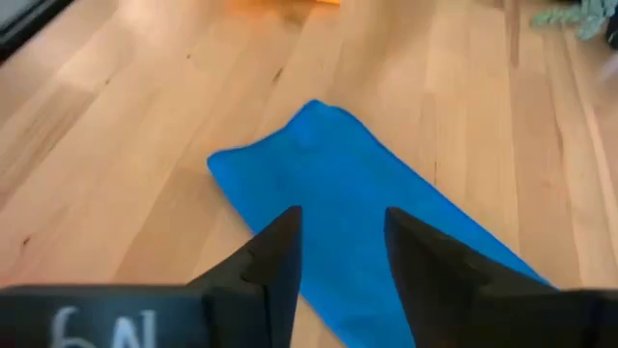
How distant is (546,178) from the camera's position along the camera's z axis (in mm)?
288

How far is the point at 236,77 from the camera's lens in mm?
294

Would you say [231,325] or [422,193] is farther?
[422,193]

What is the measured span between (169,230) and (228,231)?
0.133 ft

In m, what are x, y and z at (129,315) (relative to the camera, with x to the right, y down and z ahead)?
(-0.021, 0.016, 0.036)

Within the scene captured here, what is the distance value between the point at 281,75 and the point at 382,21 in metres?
0.155

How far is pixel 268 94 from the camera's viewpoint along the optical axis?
291mm

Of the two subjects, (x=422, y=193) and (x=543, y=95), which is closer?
(x=422, y=193)

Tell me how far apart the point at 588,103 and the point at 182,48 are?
0.440m

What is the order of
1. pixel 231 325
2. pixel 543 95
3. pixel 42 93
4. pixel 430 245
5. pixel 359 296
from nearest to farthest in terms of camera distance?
pixel 231 325
pixel 430 245
pixel 359 296
pixel 42 93
pixel 543 95

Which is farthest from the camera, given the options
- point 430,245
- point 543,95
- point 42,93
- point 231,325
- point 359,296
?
point 543,95

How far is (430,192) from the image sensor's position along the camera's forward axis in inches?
10.31

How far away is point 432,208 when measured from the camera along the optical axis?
0.255 metres

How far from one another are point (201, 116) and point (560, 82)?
0.397m

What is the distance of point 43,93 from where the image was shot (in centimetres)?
25.7

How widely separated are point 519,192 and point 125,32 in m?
0.397

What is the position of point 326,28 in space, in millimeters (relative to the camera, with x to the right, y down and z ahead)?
(19, -162, 347)

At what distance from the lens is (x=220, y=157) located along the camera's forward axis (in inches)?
9.74

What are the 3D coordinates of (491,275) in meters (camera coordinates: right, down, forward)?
(0.036, 0.020, 0.061)

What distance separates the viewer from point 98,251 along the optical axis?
20.6 cm

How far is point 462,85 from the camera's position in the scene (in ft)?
1.093

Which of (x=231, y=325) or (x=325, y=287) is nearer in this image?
(x=231, y=325)
